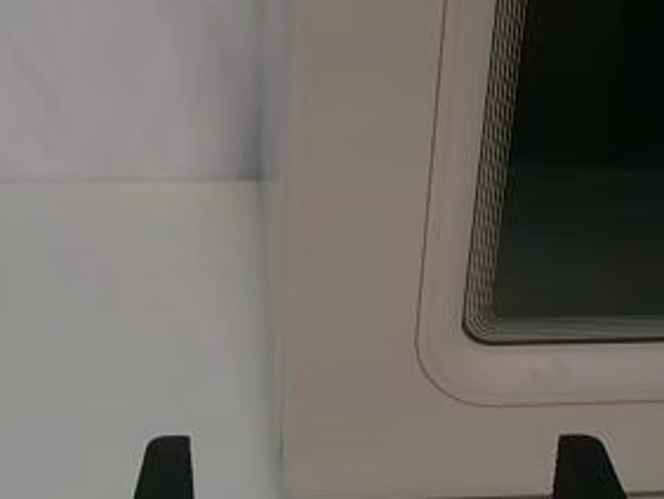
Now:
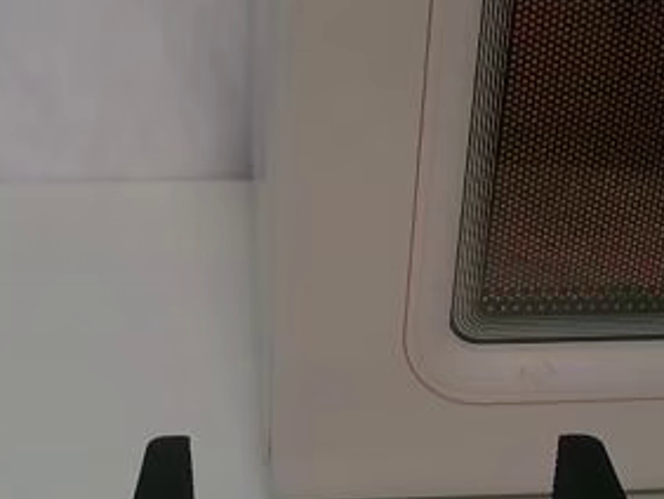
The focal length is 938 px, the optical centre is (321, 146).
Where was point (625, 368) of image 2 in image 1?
[635, 368]
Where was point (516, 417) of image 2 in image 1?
[526, 417]
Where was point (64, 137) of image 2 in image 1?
[72, 138]
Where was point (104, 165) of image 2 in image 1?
[112, 166]
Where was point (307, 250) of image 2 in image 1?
[319, 251]
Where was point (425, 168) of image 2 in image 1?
[436, 169]
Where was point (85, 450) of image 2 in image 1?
[96, 450]
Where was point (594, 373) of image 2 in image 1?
[604, 373]
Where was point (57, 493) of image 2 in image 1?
[69, 492]
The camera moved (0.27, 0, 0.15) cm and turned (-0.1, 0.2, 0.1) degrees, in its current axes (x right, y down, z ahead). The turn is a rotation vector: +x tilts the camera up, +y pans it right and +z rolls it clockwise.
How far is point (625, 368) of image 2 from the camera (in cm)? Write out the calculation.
In image 1: (635, 368)
Lens distortion: small
Corrected for the turn = (635, 368) rotated by (0.1, -0.2, -0.1) degrees = (632, 365)
Shift in x = 632 - 625 = 7 px, too small to triangulate
Depth ≈ 29.4 cm
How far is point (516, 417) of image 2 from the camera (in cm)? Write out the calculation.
In image 1: (526, 417)
Lens distortion: small
Corrected for the turn = (526, 417) rotated by (0.1, -0.2, -0.1) degrees = (523, 415)
Shift in x = 523 - 516 = 7 px, too small to triangulate
Depth ≈ 29.7 cm
